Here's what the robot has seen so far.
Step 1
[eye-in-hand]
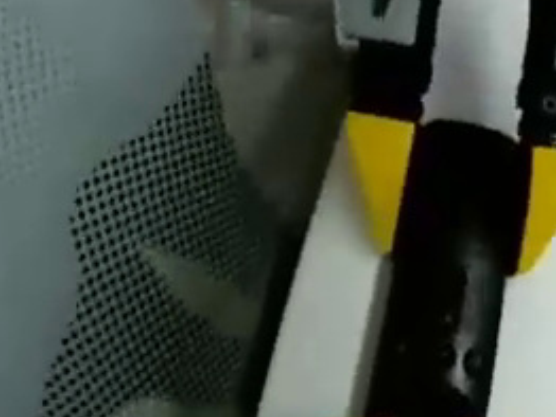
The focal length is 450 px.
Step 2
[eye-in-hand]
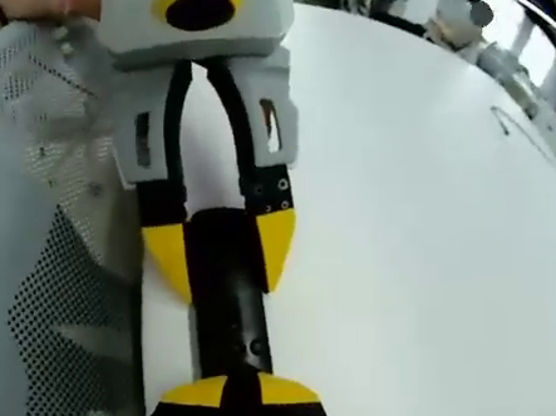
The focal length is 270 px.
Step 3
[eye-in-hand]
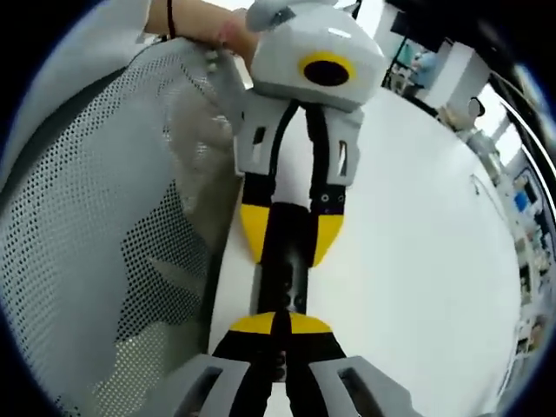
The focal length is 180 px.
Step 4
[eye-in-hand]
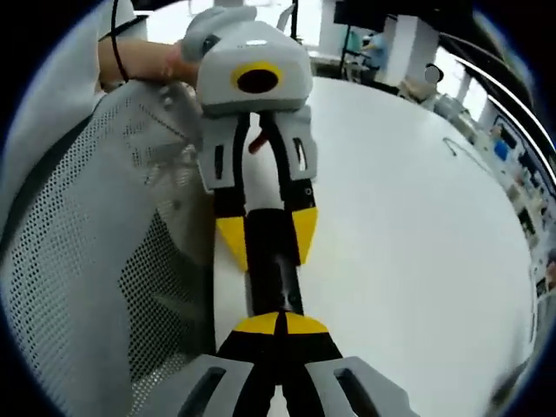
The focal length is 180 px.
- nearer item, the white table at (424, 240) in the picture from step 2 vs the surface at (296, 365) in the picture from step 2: the surface at (296, 365) in the picture from step 2
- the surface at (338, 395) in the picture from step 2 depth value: 13 centimetres
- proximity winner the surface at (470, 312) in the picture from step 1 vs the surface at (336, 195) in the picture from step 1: the surface at (470, 312) in the picture from step 1
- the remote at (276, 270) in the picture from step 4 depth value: 14 centimetres
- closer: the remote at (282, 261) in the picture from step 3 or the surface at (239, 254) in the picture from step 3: the remote at (282, 261) in the picture from step 3
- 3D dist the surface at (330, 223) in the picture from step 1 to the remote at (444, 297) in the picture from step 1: 6 centimetres
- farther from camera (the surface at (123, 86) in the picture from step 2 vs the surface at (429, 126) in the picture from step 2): the surface at (429, 126) in the picture from step 2
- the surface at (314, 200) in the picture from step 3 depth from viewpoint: 14 centimetres
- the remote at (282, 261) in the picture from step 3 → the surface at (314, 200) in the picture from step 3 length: 5 centimetres
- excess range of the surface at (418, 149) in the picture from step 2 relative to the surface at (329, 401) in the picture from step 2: 14 centimetres
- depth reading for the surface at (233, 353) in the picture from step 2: 11 centimetres
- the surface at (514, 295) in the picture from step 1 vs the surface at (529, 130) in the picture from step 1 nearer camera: the surface at (529, 130) in the picture from step 1
